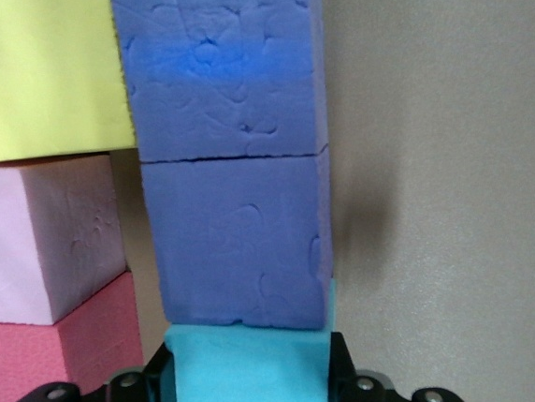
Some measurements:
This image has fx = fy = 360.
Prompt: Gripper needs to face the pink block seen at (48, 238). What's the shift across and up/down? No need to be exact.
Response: 78 mm left, 59 mm up

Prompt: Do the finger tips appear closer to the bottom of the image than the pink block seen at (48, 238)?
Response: Yes

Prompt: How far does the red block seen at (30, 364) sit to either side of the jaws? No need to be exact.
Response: 91 mm left

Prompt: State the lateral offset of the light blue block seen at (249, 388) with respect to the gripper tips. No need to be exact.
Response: 1 mm left

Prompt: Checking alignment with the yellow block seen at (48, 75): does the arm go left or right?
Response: Left

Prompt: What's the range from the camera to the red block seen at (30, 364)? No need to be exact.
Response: 146 mm

